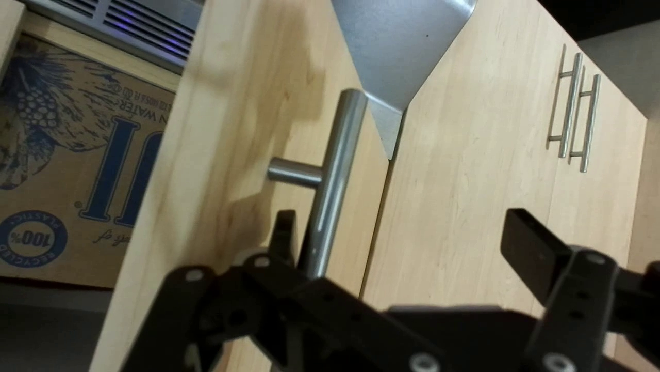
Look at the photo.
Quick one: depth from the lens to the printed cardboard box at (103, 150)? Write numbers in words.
Three hundred fourteen millimetres
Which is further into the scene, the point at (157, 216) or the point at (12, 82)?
The point at (12, 82)
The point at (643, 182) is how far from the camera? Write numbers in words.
Eight hundred eighty-one millimetres
